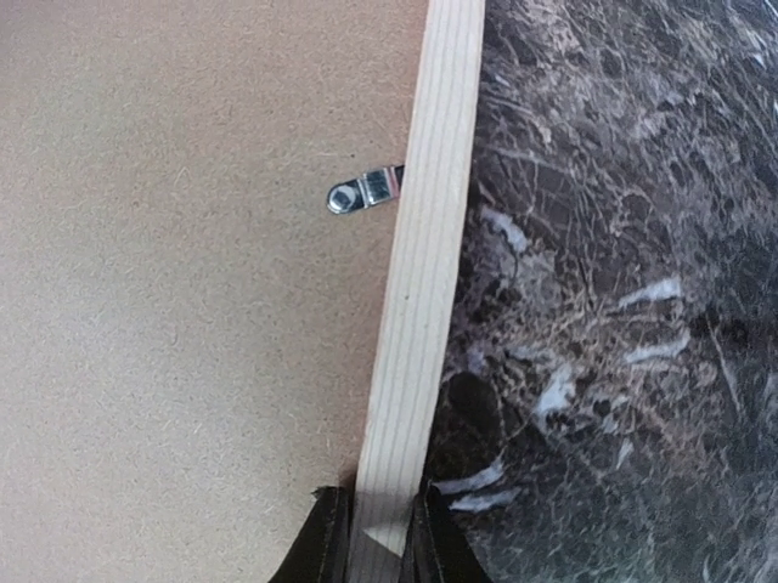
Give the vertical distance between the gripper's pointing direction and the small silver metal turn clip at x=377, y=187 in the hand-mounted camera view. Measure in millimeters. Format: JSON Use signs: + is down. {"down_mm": -68}
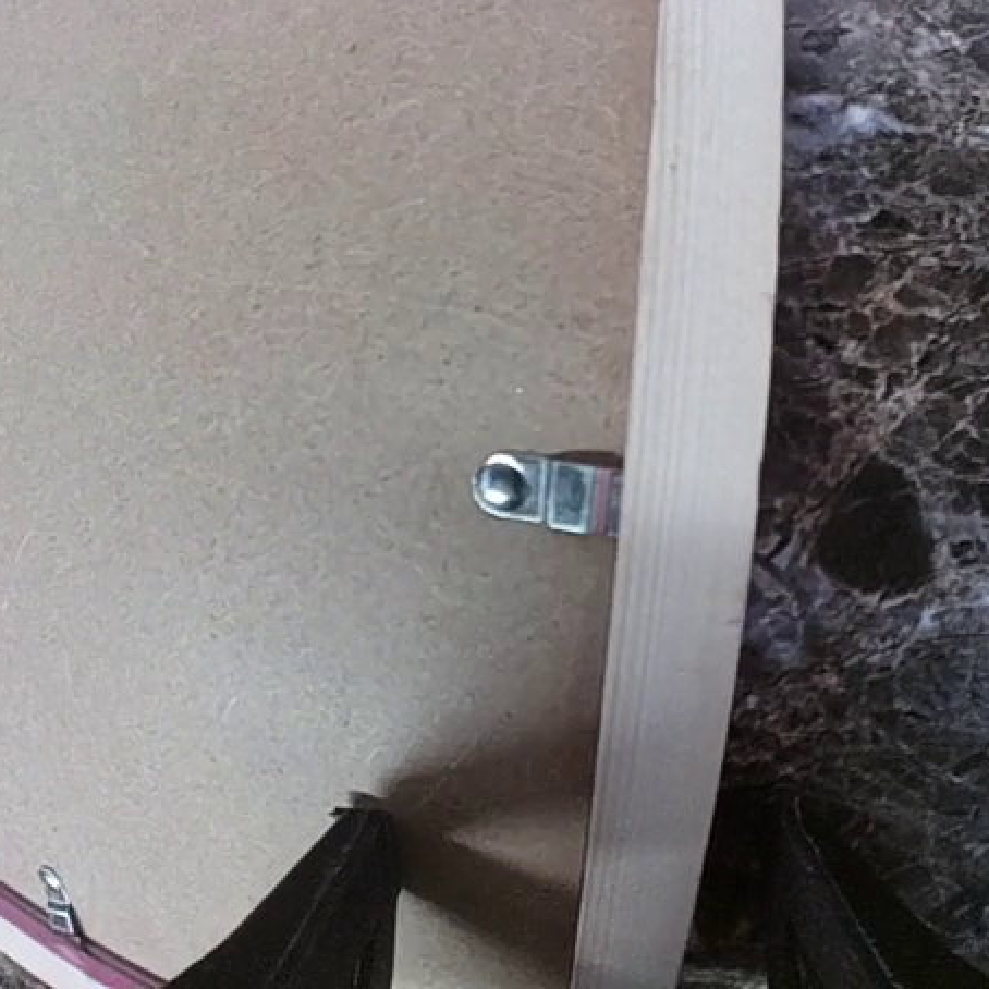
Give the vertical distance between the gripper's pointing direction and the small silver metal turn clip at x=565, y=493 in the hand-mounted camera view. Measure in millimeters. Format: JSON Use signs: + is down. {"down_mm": -43}
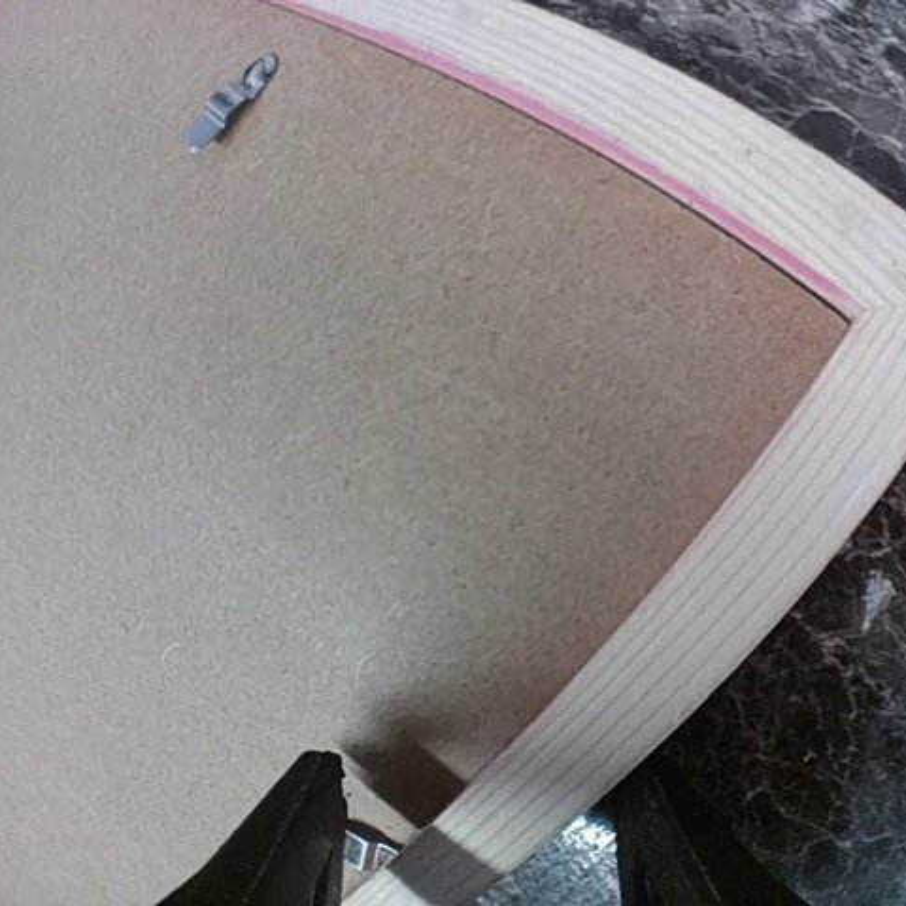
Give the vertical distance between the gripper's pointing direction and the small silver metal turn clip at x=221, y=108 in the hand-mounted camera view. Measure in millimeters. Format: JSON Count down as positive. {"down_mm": -103}
